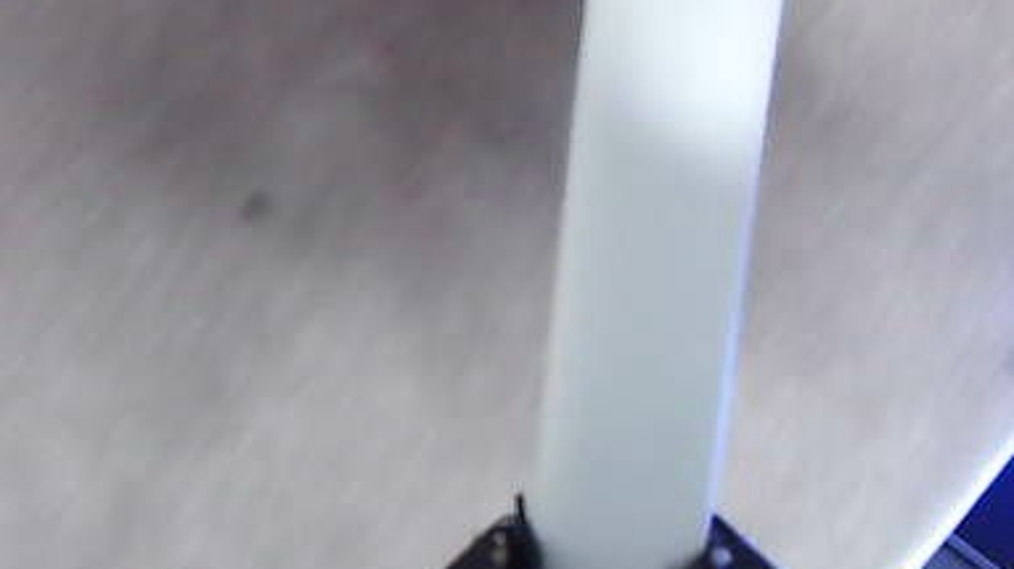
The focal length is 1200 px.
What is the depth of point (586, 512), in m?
0.114
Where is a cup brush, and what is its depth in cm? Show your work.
Location: (671, 183)
Edge pixels: (558, 258), (742, 284)
Apparent size = sqrt((742 - 558)^2 + (284 - 258)^2) = 186 px
Real size: about 1.7 cm
Distance = focal length * real size / apparent size = 1200 * 1.7 / 186 = 11.0 cm
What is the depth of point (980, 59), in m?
0.221
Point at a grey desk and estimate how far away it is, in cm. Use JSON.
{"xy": [117, 207], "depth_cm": 25.5}
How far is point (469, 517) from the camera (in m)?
0.249
